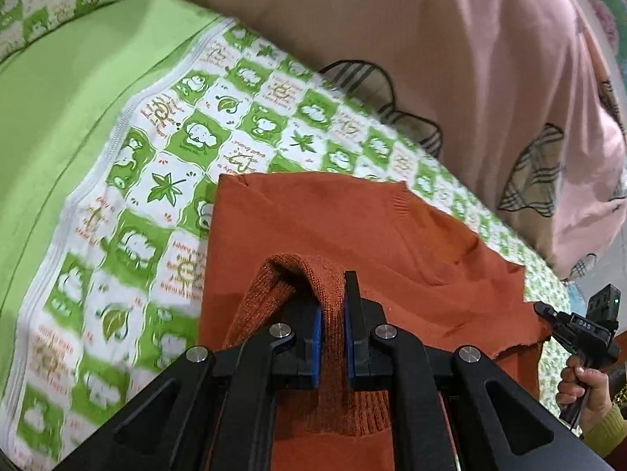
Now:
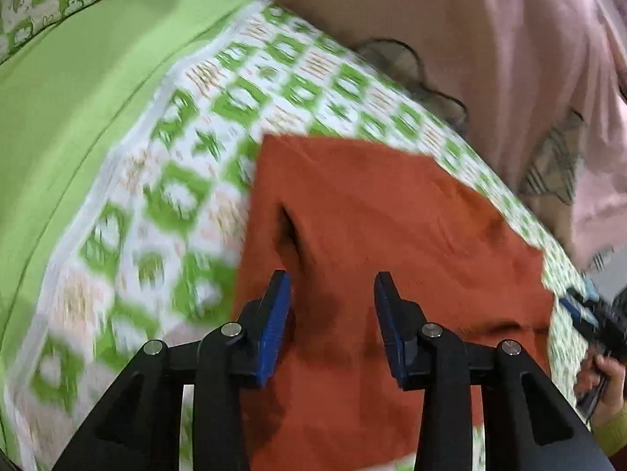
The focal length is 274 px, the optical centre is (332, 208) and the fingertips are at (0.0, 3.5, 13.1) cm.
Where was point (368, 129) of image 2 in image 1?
[335, 159]
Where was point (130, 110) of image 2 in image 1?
[88, 150]
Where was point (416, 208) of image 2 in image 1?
[386, 239]
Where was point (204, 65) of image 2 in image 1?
[160, 98]
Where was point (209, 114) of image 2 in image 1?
[165, 155]
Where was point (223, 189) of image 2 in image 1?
[180, 236]
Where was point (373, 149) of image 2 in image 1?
[338, 180]
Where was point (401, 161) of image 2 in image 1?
[368, 190]
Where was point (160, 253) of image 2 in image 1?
[122, 305]
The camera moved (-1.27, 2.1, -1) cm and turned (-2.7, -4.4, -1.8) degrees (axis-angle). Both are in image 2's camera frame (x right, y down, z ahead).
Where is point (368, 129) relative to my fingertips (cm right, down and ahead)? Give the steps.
In image 1: (335, 159)
Lens distortion: too large to triangulate
Estimated depth ≈ 26.9 cm
Right of the camera ≈ 3.7 cm
Down from the camera ≈ -8.1 cm
Offset = (right, down, depth) - fingertips = (3.7, -8.1, 26.9) - (0.0, 3.5, 13.1) = (3.7, -11.6, 13.8) cm
Is that point where the fingertips would close? no
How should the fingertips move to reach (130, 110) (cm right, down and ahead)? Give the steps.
In image 1: (88, 150)
Lens distortion: too large to triangulate
Estimated depth ≈ 15.2 cm
Right of the camera ≈ -14.9 cm
Down from the camera ≈ -7.2 cm
Offset = (right, down, depth) - fingertips = (-14.9, -7.2, 15.2) - (0.0, 3.5, 13.1) = (-14.9, -10.7, 2.1) cm
Is that point where the fingertips would close? no
